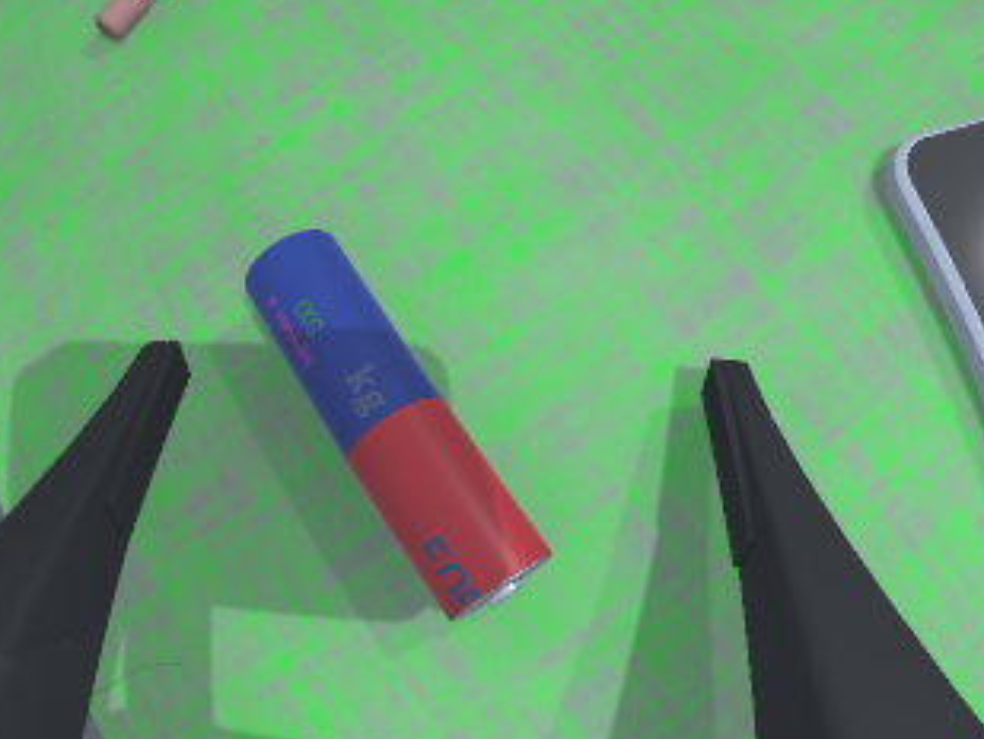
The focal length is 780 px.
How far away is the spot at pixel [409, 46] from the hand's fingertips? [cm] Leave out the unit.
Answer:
7.7
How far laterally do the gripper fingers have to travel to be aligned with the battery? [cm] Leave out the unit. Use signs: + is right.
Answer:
-0.5
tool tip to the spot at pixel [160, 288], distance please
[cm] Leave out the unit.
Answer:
6.3
